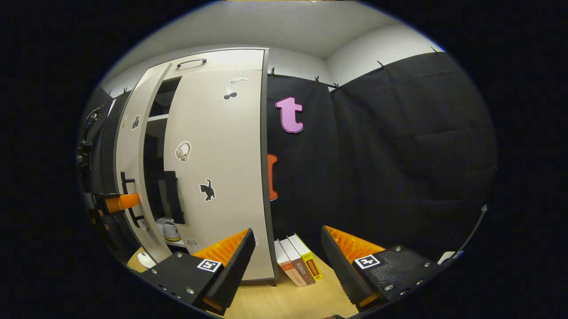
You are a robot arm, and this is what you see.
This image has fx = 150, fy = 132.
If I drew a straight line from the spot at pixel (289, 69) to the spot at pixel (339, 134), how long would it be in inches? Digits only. 43.7
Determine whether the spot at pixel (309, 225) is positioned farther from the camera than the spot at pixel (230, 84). Yes
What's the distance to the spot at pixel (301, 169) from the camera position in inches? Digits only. 34.6
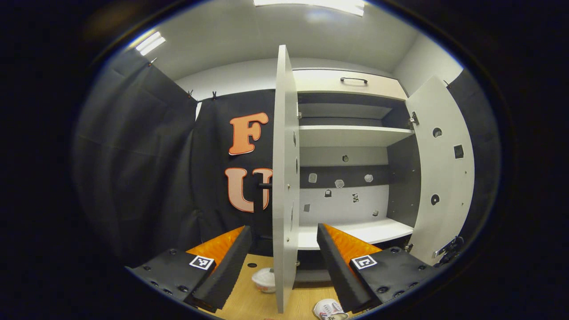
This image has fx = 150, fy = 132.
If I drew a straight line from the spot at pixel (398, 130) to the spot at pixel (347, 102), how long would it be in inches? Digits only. 11.1
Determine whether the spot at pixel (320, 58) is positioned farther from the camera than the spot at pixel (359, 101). Yes
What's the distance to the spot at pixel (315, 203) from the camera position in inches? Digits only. 26.2
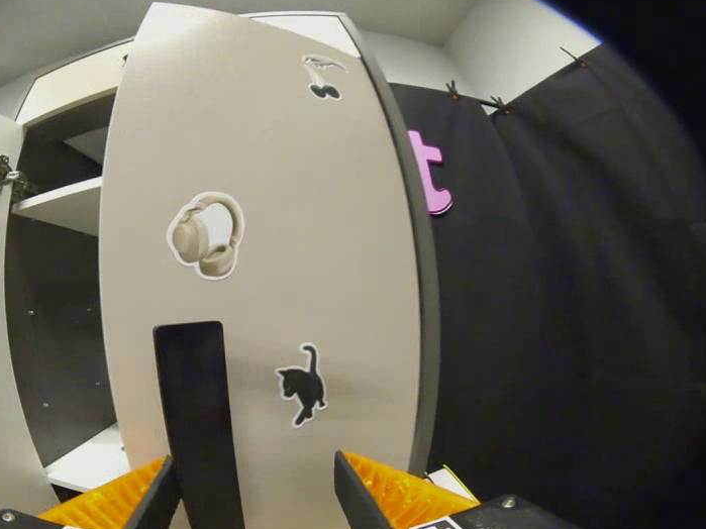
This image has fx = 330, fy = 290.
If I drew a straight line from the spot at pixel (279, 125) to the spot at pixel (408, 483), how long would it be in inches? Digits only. 11.6
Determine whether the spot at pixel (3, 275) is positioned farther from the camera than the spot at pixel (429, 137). No
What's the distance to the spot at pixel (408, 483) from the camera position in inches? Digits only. 4.1
